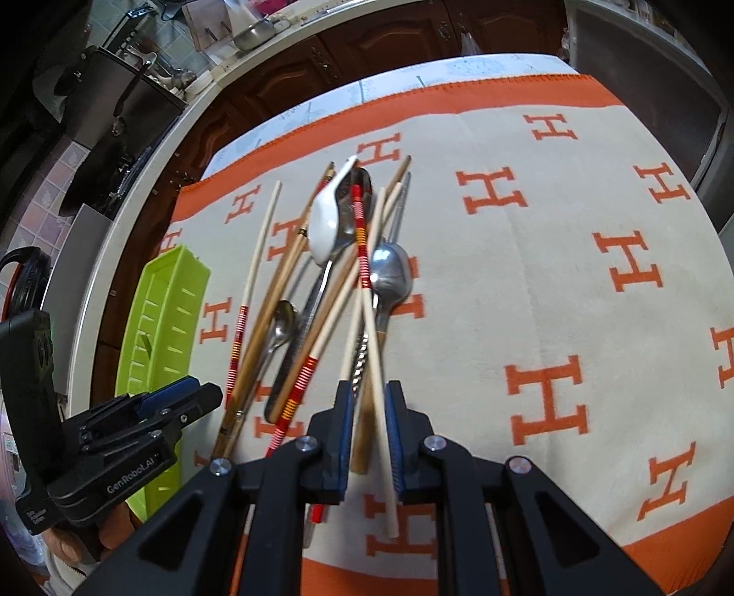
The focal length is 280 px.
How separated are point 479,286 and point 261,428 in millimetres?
179

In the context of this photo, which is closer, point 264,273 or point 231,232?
point 264,273

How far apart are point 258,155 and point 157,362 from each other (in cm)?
30.6

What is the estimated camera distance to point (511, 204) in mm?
168

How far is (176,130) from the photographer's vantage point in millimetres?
448

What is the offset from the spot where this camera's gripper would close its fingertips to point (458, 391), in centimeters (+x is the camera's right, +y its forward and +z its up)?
(4.8, 1.6, -0.5)

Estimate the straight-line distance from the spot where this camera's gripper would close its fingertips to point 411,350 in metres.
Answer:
0.045

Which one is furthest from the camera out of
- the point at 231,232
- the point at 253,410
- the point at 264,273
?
the point at 231,232

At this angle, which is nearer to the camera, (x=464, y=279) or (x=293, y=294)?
(x=464, y=279)

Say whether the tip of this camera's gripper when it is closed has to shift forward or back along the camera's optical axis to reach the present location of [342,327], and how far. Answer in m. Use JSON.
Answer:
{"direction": "forward", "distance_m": 0.058}

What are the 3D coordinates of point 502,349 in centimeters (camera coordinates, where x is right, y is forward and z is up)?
(7.4, 14.3, -1.9)

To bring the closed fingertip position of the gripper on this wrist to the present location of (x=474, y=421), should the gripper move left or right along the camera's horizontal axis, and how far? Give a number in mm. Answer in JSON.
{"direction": "right", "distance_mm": 56}

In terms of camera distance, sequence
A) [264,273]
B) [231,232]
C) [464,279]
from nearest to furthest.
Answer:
[464,279] < [264,273] < [231,232]

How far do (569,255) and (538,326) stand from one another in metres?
0.055

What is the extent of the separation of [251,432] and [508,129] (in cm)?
33.7

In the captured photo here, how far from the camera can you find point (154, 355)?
0.201 meters

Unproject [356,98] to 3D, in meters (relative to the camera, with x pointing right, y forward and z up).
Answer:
(-0.016, 0.311, 0.308)

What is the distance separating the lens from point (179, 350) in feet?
0.757

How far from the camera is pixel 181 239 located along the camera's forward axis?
34.7cm

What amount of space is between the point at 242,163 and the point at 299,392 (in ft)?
1.171

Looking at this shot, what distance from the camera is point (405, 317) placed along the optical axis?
0.563ft

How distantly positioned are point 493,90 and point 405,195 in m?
0.195

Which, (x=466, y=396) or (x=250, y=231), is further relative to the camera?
(x=250, y=231)

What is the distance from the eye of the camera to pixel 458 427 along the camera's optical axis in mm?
138

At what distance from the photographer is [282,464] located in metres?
0.069

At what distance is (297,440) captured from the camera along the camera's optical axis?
8.0 cm

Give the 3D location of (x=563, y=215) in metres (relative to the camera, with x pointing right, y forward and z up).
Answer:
(0.134, 0.150, 0.069)
